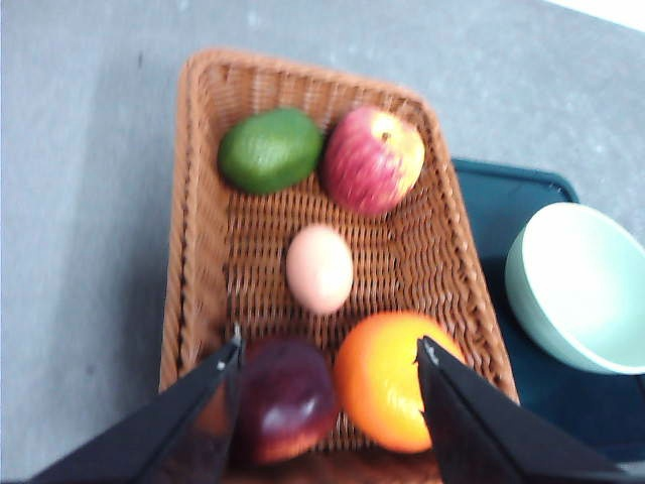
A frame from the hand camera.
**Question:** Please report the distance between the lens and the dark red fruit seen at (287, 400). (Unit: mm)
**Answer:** 220 millimeters

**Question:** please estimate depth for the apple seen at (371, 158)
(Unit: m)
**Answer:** 0.307 meters

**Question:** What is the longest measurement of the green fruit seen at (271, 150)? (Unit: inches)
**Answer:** 2.9 inches

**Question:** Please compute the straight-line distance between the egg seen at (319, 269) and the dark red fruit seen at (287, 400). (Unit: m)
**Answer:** 0.089 meters

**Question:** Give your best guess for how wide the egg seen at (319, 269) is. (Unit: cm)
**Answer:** 4.3 centimeters

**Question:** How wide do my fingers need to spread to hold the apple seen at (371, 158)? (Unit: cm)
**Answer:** 7.1 centimeters

